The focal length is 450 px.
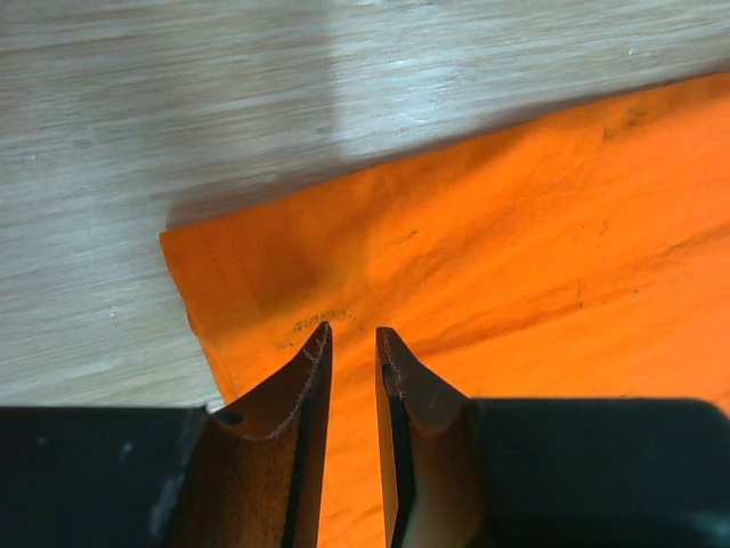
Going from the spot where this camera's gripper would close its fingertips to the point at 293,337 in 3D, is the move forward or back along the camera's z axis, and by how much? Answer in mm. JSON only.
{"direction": "forward", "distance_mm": 25}

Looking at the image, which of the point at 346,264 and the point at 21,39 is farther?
the point at 346,264

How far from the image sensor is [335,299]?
17.0 centimetres

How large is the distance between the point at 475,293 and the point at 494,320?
0.83 inches

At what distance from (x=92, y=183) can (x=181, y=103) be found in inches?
1.40

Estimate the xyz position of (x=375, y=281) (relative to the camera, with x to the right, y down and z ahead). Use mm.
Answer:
(4, 2, 171)

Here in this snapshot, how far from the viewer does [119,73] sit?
117 mm

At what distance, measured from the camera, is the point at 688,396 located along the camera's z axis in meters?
0.285

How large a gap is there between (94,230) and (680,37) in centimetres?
20.5

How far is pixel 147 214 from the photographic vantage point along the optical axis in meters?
0.138

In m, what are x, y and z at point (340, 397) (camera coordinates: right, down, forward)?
(-0.012, 0.055, 0.202)

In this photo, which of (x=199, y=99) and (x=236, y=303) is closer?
(x=199, y=99)

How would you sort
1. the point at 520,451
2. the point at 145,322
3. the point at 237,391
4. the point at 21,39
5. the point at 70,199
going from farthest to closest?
1. the point at 237,391
2. the point at 145,322
3. the point at 70,199
4. the point at 21,39
5. the point at 520,451

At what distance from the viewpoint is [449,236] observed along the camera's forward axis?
170 millimetres

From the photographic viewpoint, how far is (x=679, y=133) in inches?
6.68

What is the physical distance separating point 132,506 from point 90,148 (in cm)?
12.5

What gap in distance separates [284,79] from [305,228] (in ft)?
0.155

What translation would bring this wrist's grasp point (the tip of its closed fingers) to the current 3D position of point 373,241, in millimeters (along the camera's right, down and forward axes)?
(6, -31, 12)

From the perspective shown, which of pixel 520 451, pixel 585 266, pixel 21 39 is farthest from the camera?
pixel 585 266

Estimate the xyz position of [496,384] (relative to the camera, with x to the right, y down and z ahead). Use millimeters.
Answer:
(66, 54, 226)

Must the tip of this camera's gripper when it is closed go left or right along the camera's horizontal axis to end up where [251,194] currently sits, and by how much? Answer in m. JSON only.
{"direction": "left", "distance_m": 0.033}

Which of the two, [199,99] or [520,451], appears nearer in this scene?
[520,451]

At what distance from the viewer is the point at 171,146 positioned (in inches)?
5.12

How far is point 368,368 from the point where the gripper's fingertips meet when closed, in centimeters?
5.2

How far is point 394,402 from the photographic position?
0.270ft

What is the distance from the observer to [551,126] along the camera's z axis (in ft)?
0.506

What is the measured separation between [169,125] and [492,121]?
10.3 centimetres
